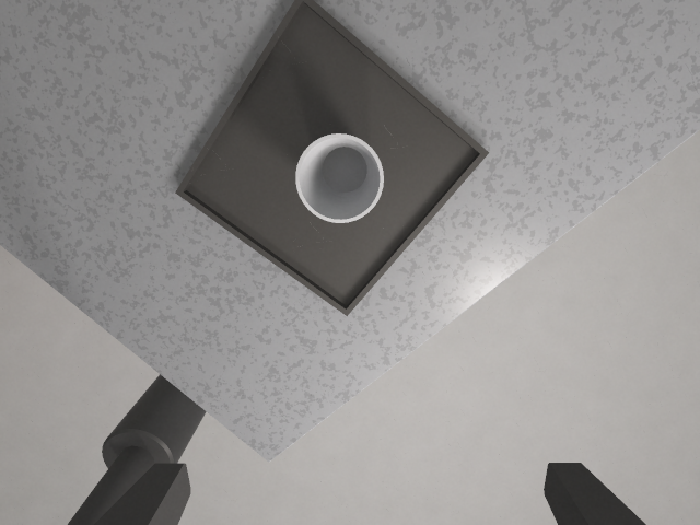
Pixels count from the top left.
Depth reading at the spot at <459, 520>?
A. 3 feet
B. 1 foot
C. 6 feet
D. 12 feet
C

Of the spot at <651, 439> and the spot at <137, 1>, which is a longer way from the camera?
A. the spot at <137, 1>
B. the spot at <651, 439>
B

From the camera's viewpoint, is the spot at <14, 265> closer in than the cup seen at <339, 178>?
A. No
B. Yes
A

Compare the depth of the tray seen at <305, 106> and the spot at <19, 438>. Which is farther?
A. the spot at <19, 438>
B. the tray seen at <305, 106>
A

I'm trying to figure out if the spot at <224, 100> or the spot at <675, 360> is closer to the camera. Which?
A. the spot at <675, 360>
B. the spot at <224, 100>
B

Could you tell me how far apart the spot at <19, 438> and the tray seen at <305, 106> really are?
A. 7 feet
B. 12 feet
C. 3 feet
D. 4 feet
A

